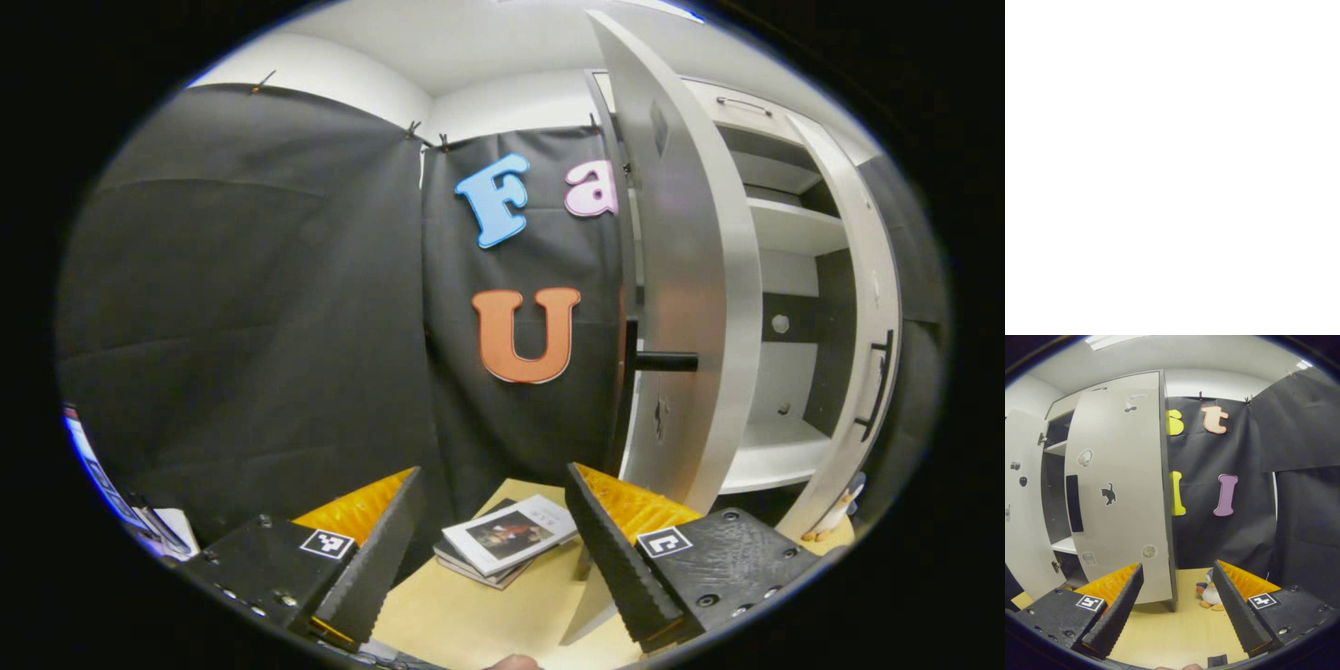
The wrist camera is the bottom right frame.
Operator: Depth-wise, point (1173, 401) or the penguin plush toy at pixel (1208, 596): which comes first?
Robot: the penguin plush toy at pixel (1208, 596)
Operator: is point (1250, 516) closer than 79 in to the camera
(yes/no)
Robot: yes
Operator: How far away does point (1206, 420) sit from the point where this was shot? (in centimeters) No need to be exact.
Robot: 91 cm
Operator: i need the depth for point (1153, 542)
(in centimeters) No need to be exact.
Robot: 39 cm
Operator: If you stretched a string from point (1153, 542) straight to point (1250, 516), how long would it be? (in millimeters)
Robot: 815 mm
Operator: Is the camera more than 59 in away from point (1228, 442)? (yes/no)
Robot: no
